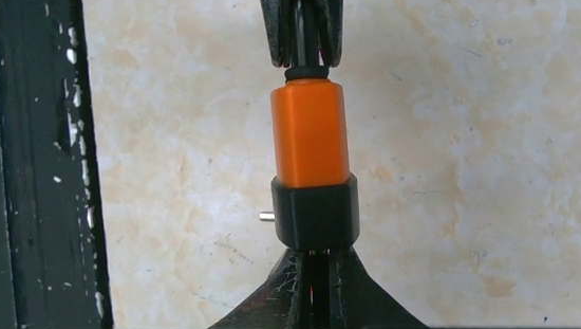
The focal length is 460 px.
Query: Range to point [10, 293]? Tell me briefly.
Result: Point [10, 293] is at a depth of 0.350 m.
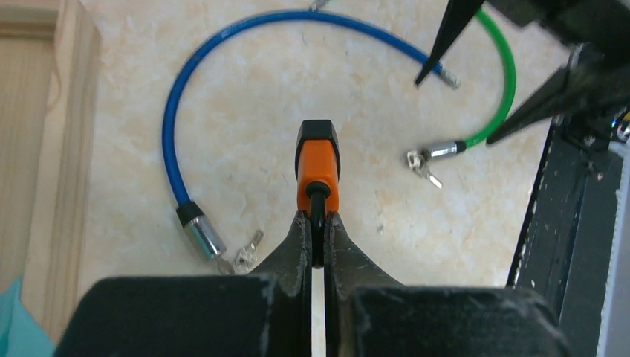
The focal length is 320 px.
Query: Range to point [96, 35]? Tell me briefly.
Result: Point [96, 35] is at a depth of 0.346 m.
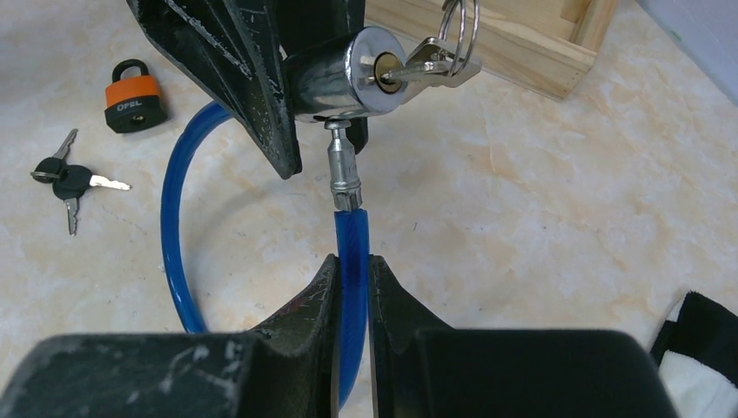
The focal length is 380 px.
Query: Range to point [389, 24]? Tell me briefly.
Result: Point [389, 24] is at a depth of 0.369 m.
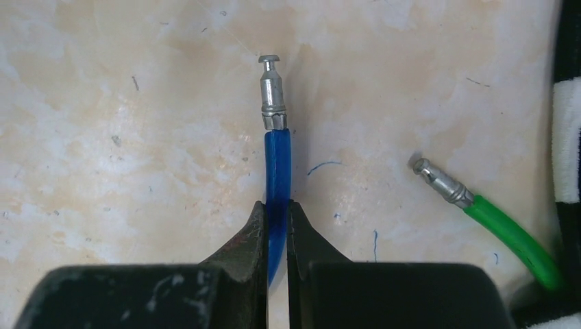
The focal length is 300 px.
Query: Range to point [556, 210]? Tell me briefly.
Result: Point [556, 210] is at a depth of 0.144 m.
